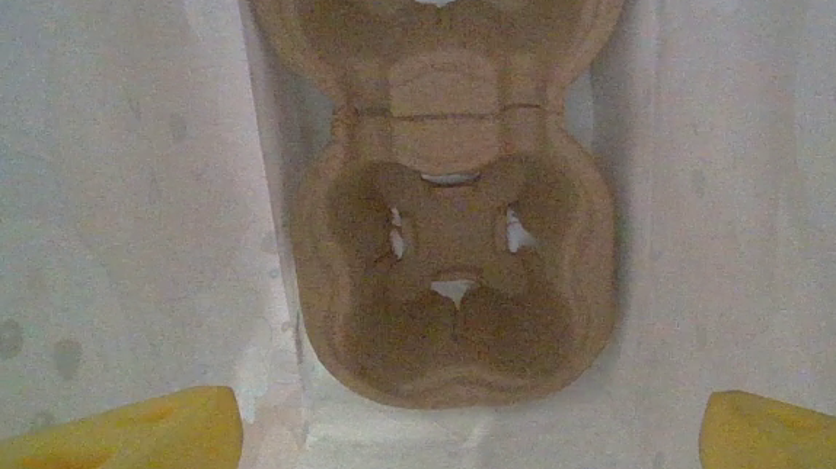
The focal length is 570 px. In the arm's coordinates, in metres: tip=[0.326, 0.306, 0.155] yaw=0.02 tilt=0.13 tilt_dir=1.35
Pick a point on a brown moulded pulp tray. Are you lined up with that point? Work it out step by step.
Brown moulded pulp tray: at (444, 15)
Spot straight below the gripper: (458, 182)
Gap right in the image ~ -0.005 m
Gap up in the image ~ 0.061 m
Image right, in the arm's axes = (cos(yaw), sin(yaw)) = (cos(0.02), sin(0.02)) = (1.000, 0.020)
Image up, in the arm's axes = (-sin(yaw), cos(yaw)) = (-0.020, 1.000)
Move = gap right * image right + gap up * image up = -0.005 * (1.000, 0.020) + 0.061 * (-0.020, 1.000) = (-0.006, 0.061) m
New position = tip + move = (0.326, 0.306) + (-0.006, 0.061) = (0.320, 0.367) m
Length of the move = sqrt((-0.006)**2 + 0.061**2) = 0.061 m
Lined up (within 0.02 m)? 0.061 >= 0.02, so no
